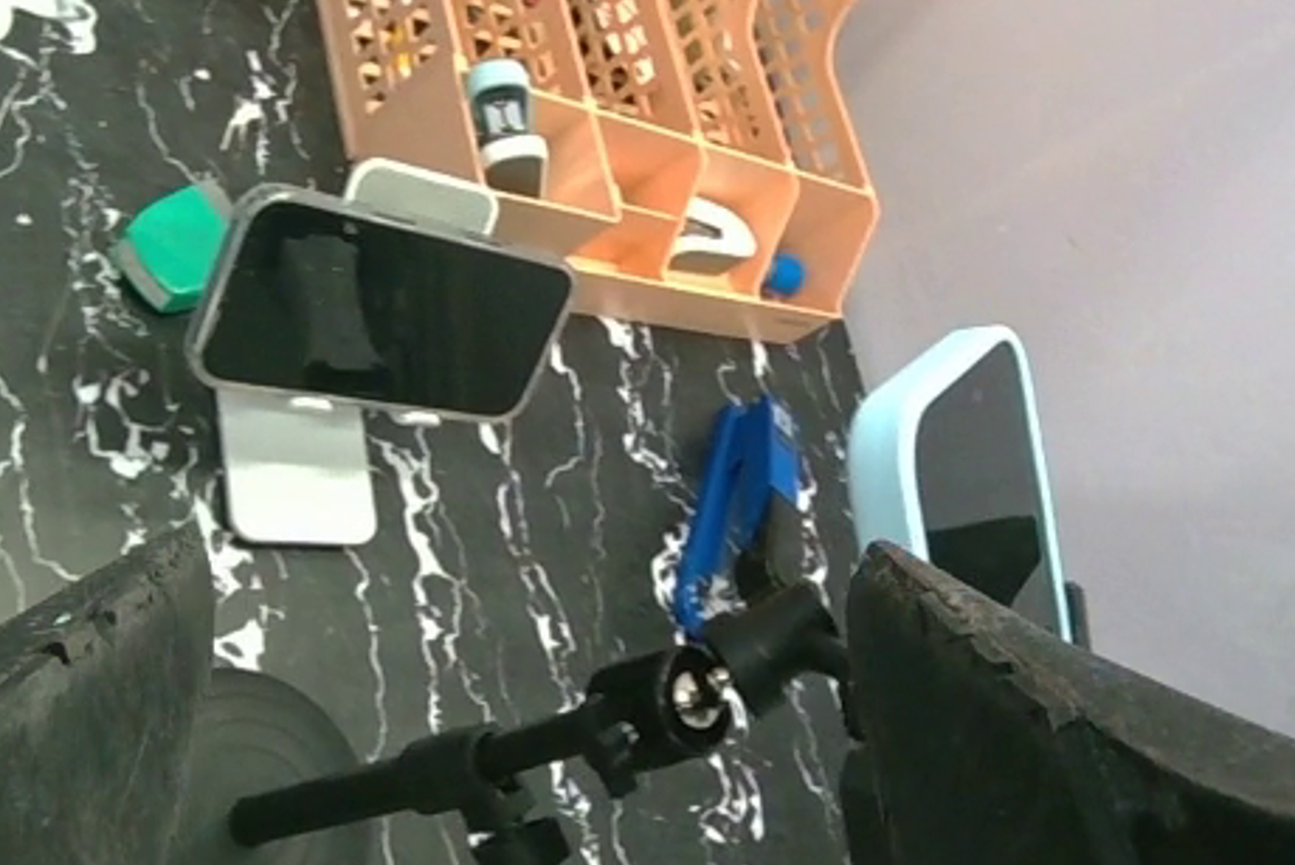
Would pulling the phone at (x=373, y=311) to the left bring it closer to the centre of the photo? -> no
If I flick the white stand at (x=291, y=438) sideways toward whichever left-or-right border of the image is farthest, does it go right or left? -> right
